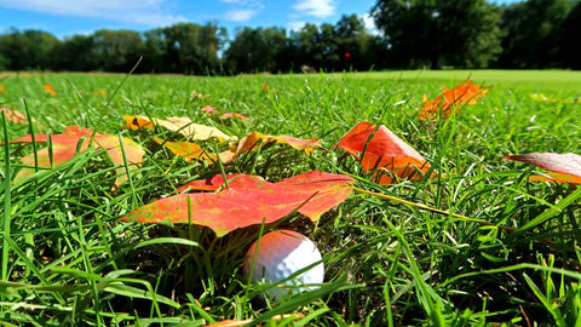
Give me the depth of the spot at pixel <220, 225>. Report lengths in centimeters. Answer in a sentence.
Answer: The range from the camera to the spot at pixel <220, 225> is 20.0cm.
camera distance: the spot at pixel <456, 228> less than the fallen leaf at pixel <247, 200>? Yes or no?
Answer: no
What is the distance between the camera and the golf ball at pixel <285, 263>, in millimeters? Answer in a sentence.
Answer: From the lens, the golf ball at pixel <285, 263> is about 227mm away.
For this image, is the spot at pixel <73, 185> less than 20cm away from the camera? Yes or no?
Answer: no
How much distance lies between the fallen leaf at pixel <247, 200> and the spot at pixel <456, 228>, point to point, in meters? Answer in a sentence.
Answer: The straight-line distance between the fallen leaf at pixel <247, 200> and the spot at pixel <456, 228> is 0.131m.
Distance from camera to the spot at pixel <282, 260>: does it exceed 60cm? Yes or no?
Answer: no
